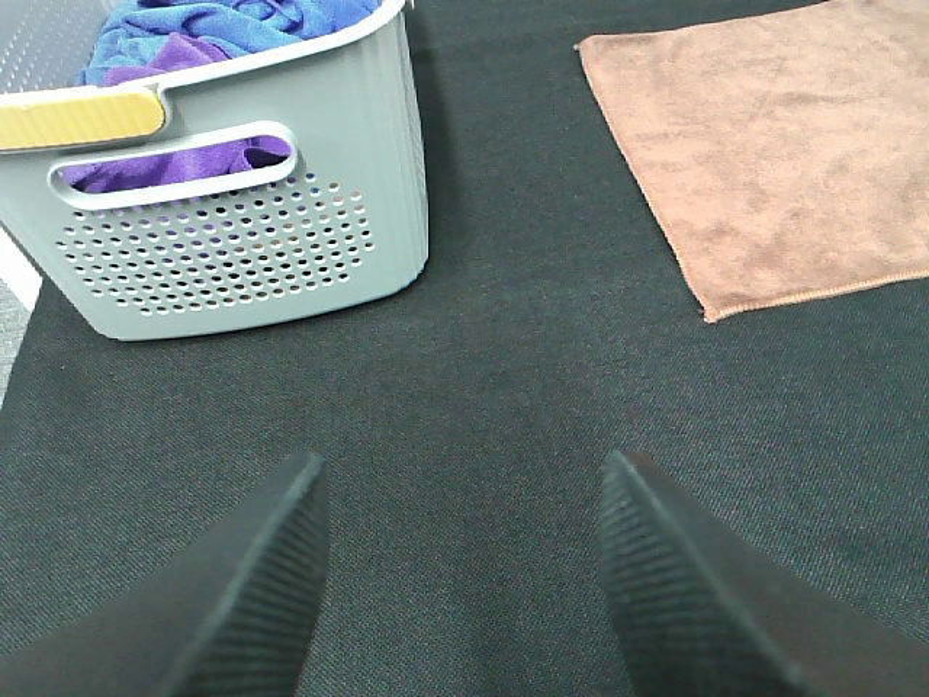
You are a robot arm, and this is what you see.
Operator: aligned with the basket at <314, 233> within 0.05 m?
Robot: no
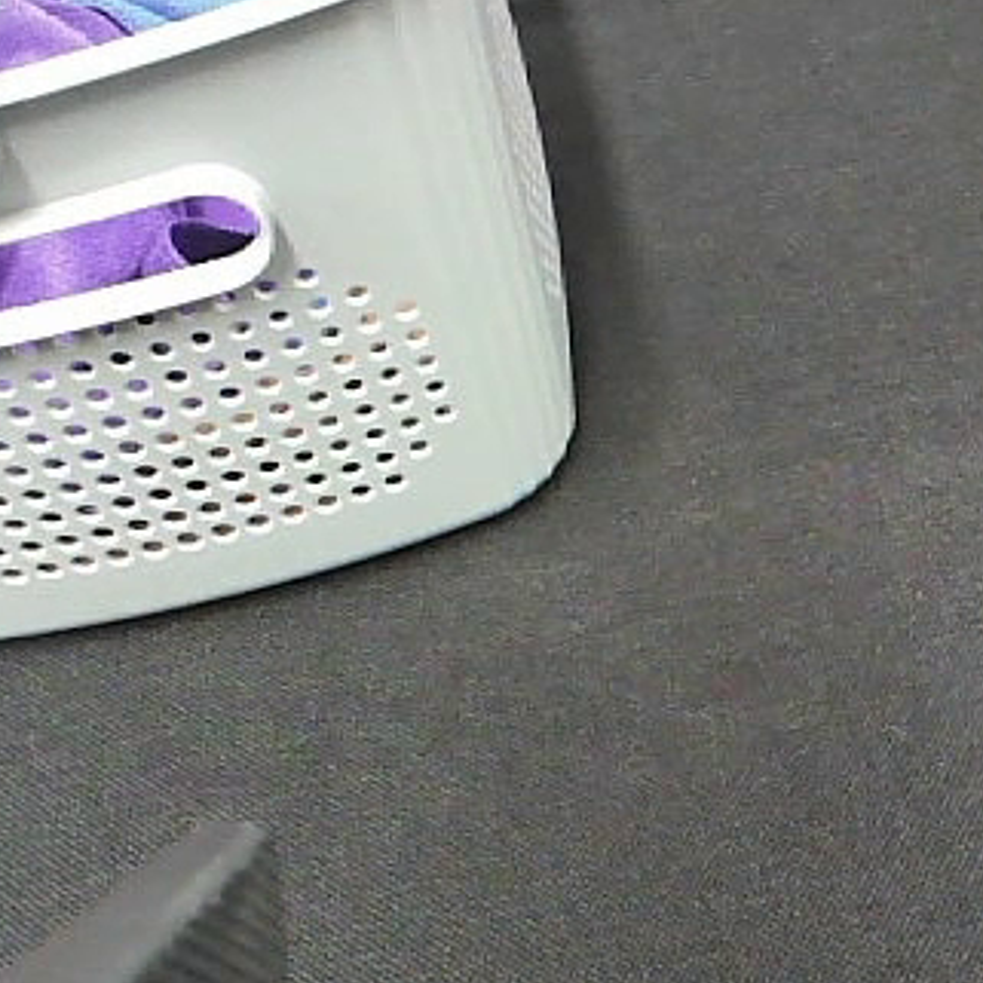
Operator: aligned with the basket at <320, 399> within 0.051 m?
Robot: no
